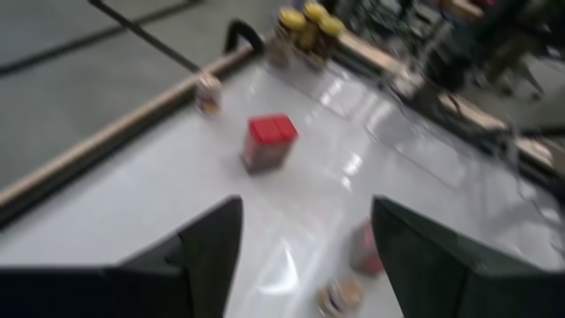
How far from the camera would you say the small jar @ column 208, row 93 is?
0.461 m

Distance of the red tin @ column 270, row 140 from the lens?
0.394 m

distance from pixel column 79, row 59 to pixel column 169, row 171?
1.698 m

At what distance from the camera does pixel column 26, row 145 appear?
1.257 m

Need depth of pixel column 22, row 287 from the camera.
0.033 m

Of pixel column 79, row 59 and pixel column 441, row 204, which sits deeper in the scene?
pixel column 79, row 59

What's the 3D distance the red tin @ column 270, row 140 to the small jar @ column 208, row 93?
0.147 m

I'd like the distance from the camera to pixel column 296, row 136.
0.415 m

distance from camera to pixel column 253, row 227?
0.399 m

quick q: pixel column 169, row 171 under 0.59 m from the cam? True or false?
true

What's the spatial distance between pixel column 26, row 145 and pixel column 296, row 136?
1.435 m

